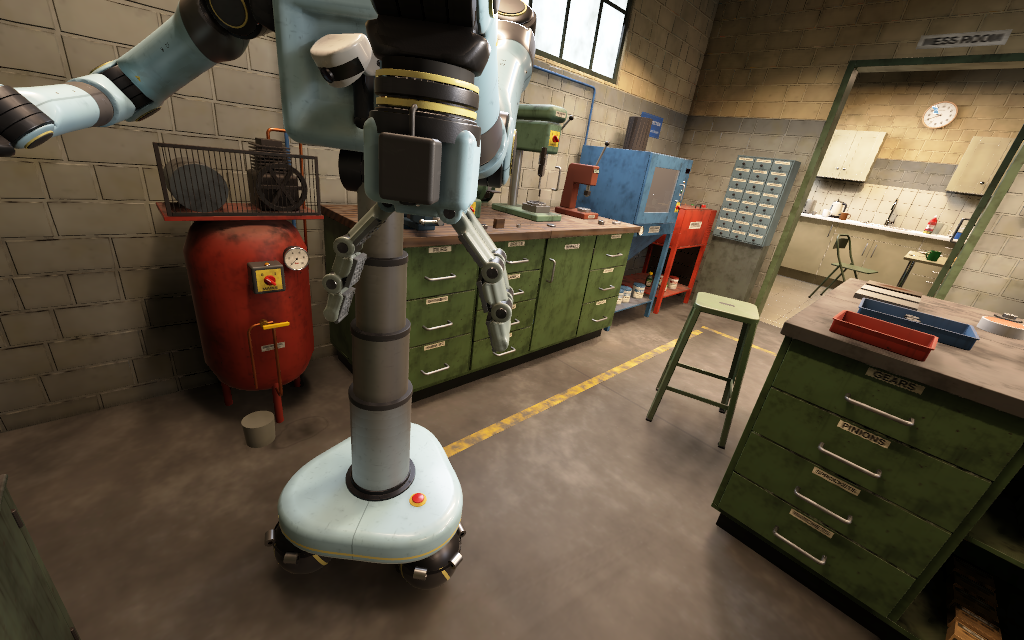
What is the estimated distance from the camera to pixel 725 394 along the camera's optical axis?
219.2 cm

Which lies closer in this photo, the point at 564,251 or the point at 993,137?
the point at 564,251

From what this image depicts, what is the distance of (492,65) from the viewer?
29.2cm

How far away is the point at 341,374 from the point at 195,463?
732mm

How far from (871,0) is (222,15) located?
414.6 cm

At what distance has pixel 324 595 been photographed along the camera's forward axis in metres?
1.10

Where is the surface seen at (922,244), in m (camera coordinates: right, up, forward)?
(4.916, 0.904, 4.755)

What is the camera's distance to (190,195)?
130.0 cm

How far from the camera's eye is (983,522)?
3.389 feet

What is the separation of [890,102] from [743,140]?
3.44 m

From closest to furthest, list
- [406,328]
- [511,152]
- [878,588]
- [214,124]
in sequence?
[511,152] → [406,328] → [878,588] → [214,124]

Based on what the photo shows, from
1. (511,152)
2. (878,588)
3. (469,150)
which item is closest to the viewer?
(469,150)

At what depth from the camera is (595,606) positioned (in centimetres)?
116.3

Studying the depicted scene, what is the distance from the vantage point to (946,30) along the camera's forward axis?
2.62 meters

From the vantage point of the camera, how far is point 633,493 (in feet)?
5.21

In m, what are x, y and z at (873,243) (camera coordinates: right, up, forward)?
(4.613, 0.976, 5.067)

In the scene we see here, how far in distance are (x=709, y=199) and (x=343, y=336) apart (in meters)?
3.57

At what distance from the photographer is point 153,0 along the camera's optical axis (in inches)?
52.33

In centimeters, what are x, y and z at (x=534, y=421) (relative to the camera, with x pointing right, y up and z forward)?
(11.0, -49.4, 193.4)

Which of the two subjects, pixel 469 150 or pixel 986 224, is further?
pixel 986 224

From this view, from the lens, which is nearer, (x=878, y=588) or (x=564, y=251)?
(x=878, y=588)

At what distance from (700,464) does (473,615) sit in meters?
1.20

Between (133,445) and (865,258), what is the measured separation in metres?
7.14
